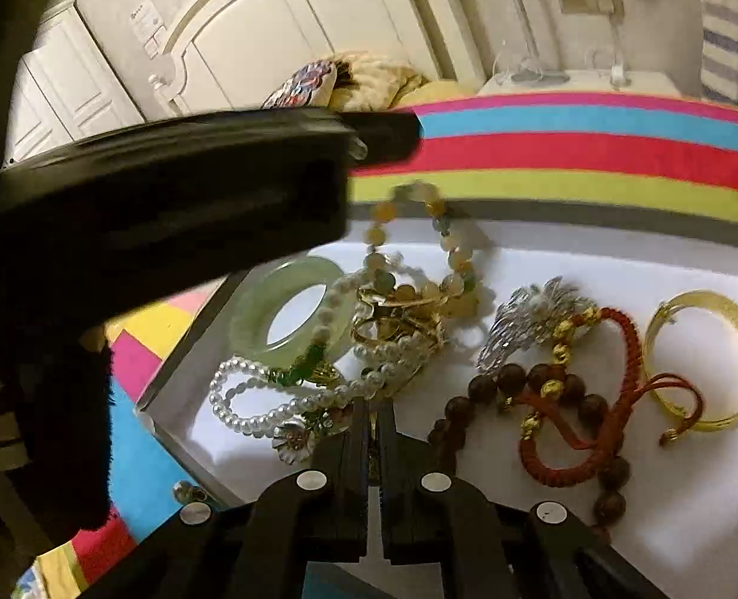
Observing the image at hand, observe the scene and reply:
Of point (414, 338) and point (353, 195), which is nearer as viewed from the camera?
point (414, 338)

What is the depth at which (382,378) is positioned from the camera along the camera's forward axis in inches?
5.81

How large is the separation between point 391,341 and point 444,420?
4.2 cm

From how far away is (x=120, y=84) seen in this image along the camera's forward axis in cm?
161.1

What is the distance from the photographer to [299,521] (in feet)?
0.213

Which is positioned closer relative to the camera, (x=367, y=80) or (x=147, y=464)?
(x=147, y=464)

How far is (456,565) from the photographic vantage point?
1.98 inches

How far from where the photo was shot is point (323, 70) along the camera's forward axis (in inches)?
32.02

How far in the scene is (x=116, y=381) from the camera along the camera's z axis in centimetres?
27.6

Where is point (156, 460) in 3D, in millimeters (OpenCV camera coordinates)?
(-134, 99, 187)

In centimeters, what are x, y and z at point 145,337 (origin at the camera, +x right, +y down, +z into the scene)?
(-21.1, 3.3, 30.1)

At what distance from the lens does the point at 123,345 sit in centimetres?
31.4

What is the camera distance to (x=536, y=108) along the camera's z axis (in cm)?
29.4

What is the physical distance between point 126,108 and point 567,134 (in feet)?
8.077

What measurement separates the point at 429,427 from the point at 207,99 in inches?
71.47

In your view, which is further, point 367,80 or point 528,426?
point 367,80

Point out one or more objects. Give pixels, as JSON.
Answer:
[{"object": "jade bangle", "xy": [261, 325]}, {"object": "pearl string", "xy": [272, 409]}, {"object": "yellow bead bracelet", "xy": [451, 258]}]

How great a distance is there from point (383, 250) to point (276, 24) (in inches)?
49.02
